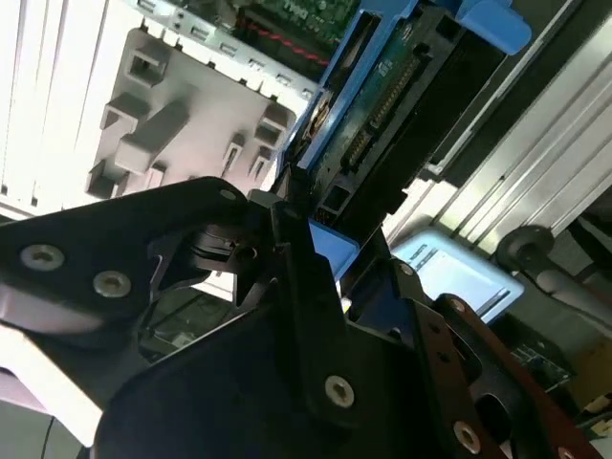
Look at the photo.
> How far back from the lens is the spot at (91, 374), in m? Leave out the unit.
0.064
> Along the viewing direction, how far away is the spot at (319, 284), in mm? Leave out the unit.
90
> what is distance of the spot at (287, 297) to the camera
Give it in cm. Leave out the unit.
8.4
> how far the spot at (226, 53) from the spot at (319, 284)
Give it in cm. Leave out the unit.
23.3
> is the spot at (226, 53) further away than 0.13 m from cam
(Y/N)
Y
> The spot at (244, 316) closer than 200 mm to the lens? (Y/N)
Y
